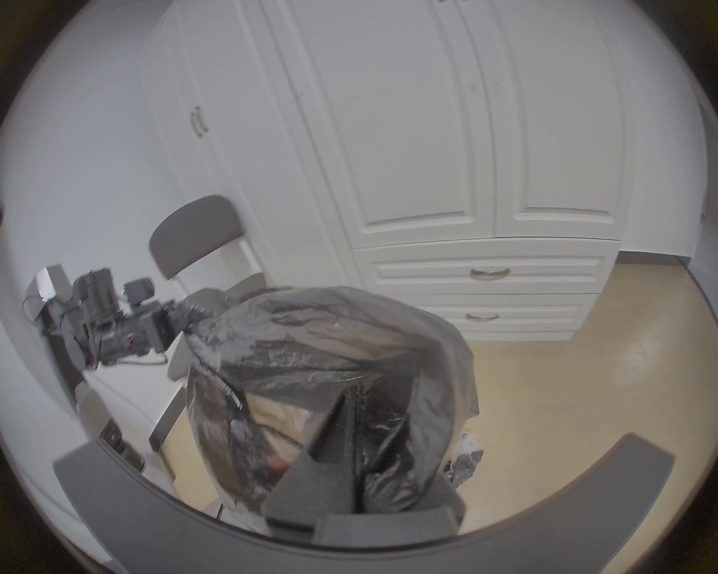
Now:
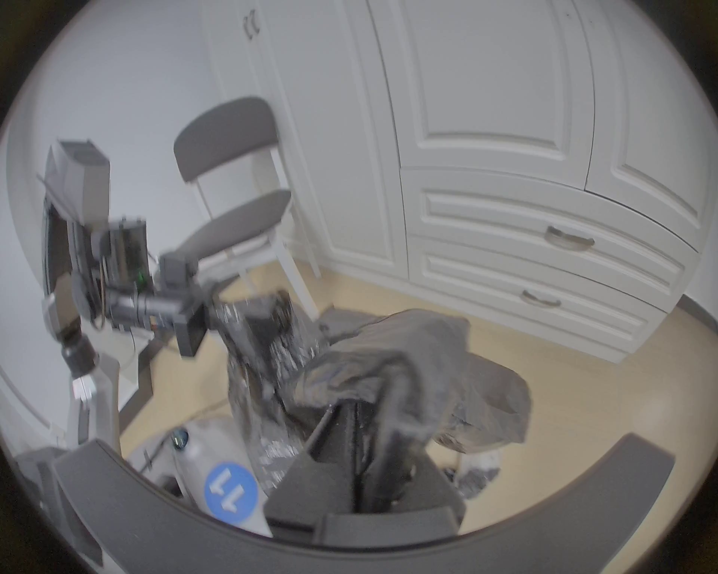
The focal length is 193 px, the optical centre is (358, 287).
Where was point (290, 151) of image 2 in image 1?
[256, 240]
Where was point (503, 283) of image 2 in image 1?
[450, 312]
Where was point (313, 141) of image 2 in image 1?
[275, 231]
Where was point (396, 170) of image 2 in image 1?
[348, 251]
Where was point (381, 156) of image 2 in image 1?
[334, 242]
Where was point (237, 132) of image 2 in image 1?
[206, 230]
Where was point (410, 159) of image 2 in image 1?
[357, 242]
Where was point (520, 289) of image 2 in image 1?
[464, 314]
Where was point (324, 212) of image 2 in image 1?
[295, 284]
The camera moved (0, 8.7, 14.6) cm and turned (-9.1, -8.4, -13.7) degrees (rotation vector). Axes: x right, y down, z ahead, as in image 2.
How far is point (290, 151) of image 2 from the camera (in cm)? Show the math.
In image 1: (256, 240)
Lens distortion: too large to triangulate
Estimated depth ~ 56.6 cm
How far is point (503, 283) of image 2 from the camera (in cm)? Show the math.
In image 1: (450, 312)
Lens distortion: too large to triangulate
Estimated depth ~ 43.9 cm
